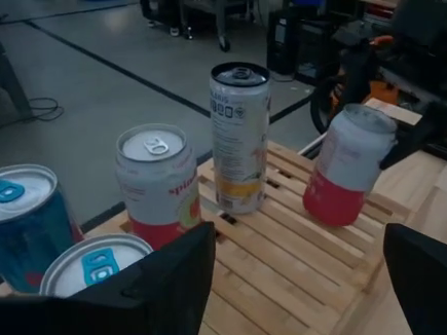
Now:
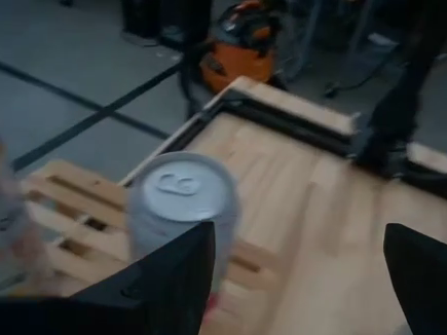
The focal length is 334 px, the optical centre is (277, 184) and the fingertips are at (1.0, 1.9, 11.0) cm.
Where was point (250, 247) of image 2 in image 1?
[385, 200]
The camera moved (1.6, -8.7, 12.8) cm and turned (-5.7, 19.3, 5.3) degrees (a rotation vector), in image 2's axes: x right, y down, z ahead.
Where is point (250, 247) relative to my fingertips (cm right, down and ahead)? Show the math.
Match in image 1: (385, 200)
Lens distortion: small
Corrected for the turn = (385, 200) rotated by (5.7, -19.3, -5.3) degrees = (269, 162)
Disparity in y = 162 - 247 = -85 px
Pixels from centre = 162 - 184 = -22 px
Depth = (focal length * move down - pixels from centre * move ahead) / disparity = (334 * (-8.7) - (-22) * 12.8) / (-85) = (-2905.8 - (-281.6)) / (-85) = -2624.2 / (-85) = 30.9 cm
Right of the camera = (x - centre x) * depth / focal length = (250 - 277) * 30.9 / 334 = -2.5 cm
Down from the camera = (y - centre y) * depth / focal length = (247 - 184) * 30.9 / 334 = 5.8 cm
From the fingertips = (right, down, depth) - fingertips = (-2.5, 5.8, 30.9) - (1.0, 1.9, 11.0) = (-3.5, 3.9, 19.9) cm
Is that point where the fingertips would close? no
